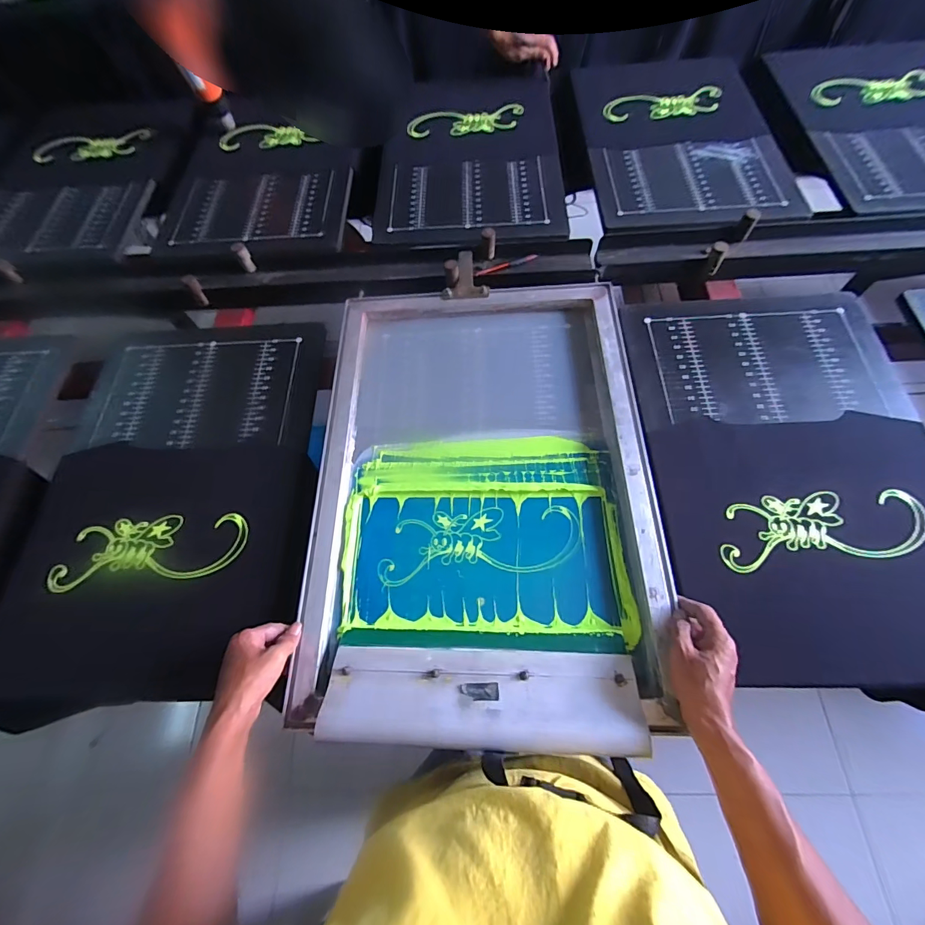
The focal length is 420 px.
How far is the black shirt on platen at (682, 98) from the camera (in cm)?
97.1
